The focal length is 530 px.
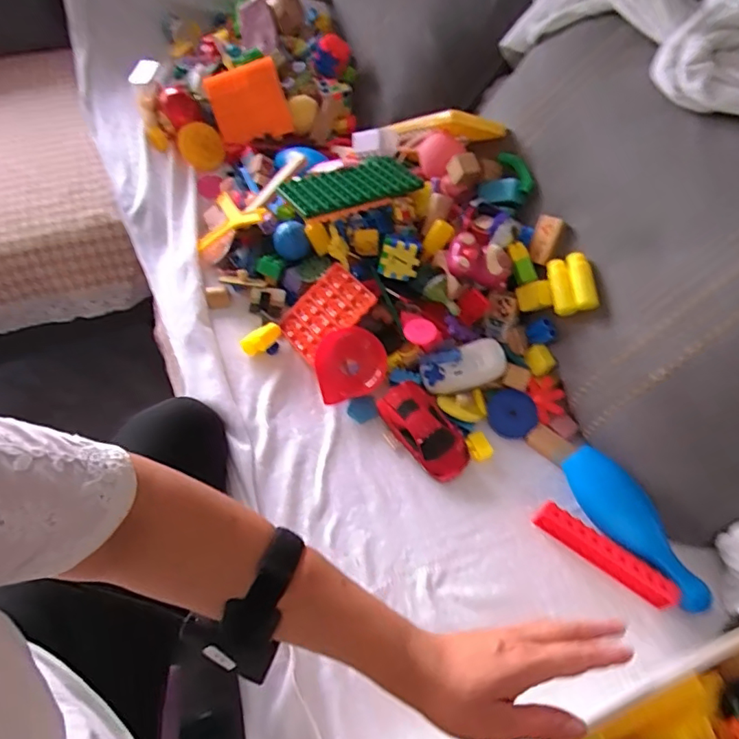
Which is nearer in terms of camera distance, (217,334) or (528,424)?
(528,424)

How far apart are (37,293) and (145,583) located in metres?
0.70

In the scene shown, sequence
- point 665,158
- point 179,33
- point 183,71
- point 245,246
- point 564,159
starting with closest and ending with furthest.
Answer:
point 665,158 < point 564,159 < point 245,246 < point 183,71 < point 179,33

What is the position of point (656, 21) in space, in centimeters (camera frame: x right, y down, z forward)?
(34.6, -42.0, 64.4)

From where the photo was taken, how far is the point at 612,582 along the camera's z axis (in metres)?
0.60

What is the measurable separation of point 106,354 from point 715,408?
104.2cm

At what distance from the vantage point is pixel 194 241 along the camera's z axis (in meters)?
0.85

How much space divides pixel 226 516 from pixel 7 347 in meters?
0.79

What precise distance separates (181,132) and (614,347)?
793mm

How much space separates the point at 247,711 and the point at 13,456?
0.40 meters

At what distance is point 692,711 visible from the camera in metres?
0.41

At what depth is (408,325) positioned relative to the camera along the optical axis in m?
0.70

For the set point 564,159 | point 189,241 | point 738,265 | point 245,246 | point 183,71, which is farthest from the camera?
point 183,71

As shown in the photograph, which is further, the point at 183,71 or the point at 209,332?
the point at 183,71

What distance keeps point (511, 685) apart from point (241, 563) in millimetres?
194

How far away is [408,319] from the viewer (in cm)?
71.0

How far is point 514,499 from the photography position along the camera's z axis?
0.64 metres

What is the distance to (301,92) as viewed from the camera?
94.9 cm

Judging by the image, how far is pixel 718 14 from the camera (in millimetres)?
585

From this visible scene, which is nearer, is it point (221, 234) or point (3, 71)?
point (221, 234)

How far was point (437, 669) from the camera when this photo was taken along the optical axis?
1.159 ft

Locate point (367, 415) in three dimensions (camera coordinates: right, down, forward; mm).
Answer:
(-2, 59, 687)

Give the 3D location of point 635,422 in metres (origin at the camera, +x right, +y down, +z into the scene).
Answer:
(0.302, 0.060, 0.606)
